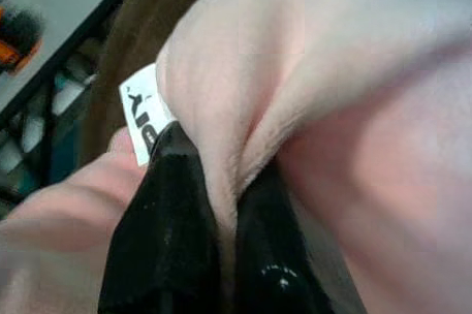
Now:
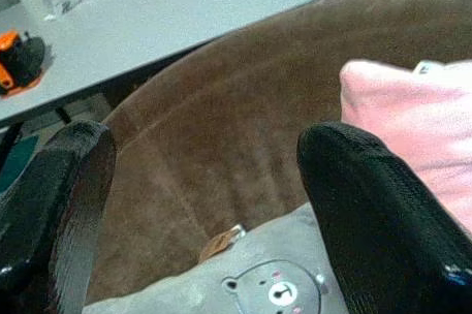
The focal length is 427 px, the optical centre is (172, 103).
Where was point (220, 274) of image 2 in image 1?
hidden
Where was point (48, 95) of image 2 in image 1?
[50, 51]
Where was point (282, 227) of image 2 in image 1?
hidden
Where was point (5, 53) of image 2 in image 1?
out of view
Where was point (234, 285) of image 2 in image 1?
hidden
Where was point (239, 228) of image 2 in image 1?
hidden
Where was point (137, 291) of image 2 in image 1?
hidden
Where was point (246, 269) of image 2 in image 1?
hidden
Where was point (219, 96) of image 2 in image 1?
out of view
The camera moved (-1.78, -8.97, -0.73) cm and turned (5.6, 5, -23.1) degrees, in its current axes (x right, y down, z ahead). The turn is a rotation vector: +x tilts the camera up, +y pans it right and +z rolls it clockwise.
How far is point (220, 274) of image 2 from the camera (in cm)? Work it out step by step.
Same point in image 1: hidden, so can't triangulate
Estimated depth ≈ 42.4 cm
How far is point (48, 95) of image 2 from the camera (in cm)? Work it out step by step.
Same point in image 1: (50, 51)
Lens distortion: small
Without the rotation = (50, 51) rotated by (-5.6, -5, 23.1) degrees = (34, 39)
Disparity in y = 39 - 95 = -56 px
Pixels from centre = 39 - 103 = -64 px
Depth = (focal length × move down - pixels from centre × move ahead) / disparity = (427 × (-8.97) - (-64) × (-0.73)) / (-56) = (-3830.19 - 46.72) / (-56) = -3876.91 / (-56) = 69.2 cm
